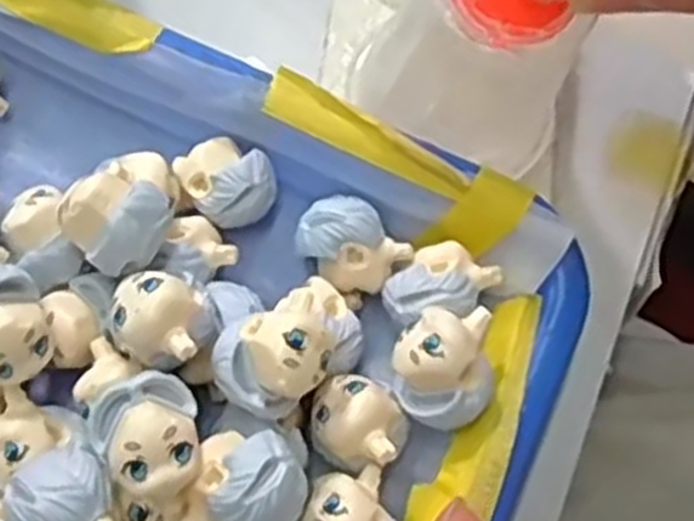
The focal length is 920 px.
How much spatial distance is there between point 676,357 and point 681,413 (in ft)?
0.167

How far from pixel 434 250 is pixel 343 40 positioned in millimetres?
73

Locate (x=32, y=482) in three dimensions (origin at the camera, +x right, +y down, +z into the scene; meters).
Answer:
(-0.068, 0.048, 0.196)

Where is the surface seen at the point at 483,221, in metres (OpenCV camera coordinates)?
(0.035, -0.010, 0.247)

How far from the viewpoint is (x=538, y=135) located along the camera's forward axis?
0.276 meters

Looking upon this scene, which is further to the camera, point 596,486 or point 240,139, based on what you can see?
point 596,486

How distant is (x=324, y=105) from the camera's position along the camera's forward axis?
244 mm

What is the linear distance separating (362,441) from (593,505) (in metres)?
0.146

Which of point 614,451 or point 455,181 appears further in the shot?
point 614,451

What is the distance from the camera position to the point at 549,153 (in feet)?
0.901

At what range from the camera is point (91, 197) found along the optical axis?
0.213 m

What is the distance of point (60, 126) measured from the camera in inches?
10.26

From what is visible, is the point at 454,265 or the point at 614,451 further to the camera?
the point at 614,451

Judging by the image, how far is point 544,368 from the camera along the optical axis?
23.5cm

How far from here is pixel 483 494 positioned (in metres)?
0.224

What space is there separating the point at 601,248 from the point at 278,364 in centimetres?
11.5

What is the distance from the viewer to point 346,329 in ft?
0.771

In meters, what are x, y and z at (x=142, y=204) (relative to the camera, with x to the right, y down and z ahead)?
(-0.048, -0.013, 0.213)

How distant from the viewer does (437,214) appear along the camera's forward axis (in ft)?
0.813

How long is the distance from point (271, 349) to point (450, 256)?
0.201 feet

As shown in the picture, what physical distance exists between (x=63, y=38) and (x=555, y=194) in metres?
0.146
